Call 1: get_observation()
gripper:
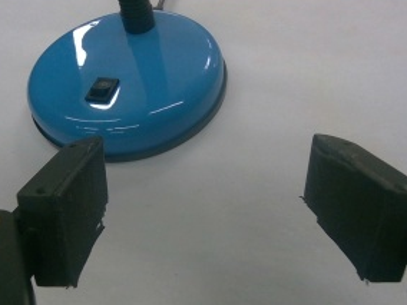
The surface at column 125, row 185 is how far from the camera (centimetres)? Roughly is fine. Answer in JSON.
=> {"value_cm": 18}
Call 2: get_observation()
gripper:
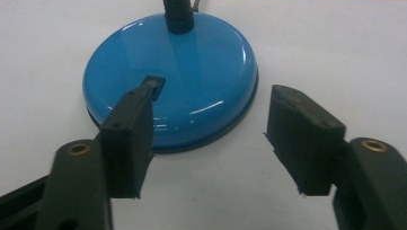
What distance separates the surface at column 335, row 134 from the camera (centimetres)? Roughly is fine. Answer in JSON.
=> {"value_cm": 8}
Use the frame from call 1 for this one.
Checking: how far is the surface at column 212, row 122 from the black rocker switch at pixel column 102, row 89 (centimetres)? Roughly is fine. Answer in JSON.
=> {"value_cm": 7}
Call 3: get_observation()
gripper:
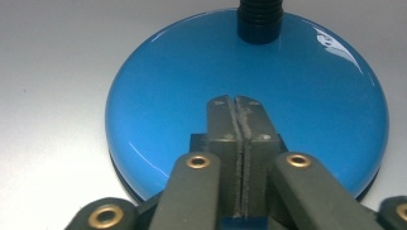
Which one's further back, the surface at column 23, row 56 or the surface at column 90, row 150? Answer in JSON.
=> {"value": "surface at column 23, row 56"}
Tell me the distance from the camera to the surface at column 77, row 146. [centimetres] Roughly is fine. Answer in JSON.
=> {"value_cm": 15}
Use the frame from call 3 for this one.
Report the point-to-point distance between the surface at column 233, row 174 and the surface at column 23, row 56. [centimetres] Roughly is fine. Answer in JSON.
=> {"value_cm": 19}
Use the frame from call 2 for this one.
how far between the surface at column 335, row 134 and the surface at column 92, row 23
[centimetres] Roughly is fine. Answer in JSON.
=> {"value_cm": 28}
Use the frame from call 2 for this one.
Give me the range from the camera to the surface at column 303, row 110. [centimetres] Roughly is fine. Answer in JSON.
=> {"value_cm": 8}
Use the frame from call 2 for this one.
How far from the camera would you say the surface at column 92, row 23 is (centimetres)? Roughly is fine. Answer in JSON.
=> {"value_cm": 27}
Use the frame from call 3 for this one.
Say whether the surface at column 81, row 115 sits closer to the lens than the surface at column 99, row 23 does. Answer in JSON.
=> {"value": true}
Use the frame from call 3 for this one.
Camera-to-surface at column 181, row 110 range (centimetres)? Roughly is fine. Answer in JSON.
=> {"value_cm": 13}
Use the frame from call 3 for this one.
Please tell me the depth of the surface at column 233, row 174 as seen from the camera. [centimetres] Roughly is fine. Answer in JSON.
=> {"value_cm": 8}
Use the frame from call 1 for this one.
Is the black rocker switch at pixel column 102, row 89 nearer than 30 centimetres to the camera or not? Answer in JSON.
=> {"value": true}
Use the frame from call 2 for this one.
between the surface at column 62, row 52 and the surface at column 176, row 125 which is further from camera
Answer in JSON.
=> {"value": "surface at column 62, row 52"}
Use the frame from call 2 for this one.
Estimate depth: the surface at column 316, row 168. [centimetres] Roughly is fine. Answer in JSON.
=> {"value_cm": 8}
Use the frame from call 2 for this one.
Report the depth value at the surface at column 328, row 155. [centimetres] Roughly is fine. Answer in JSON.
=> {"value_cm": 8}
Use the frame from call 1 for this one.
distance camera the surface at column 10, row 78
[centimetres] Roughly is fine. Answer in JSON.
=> {"value_cm": 25}
